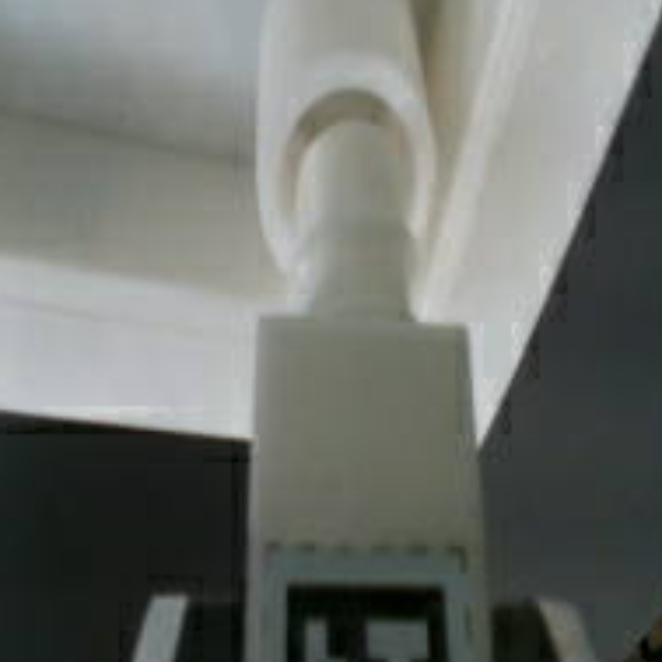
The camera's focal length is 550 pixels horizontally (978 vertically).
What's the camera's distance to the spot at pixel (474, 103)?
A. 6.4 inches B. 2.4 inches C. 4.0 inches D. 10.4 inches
C
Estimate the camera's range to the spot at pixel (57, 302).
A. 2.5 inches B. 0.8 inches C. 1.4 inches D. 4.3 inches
D
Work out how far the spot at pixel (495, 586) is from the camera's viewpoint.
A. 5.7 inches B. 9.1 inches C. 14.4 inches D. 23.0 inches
B
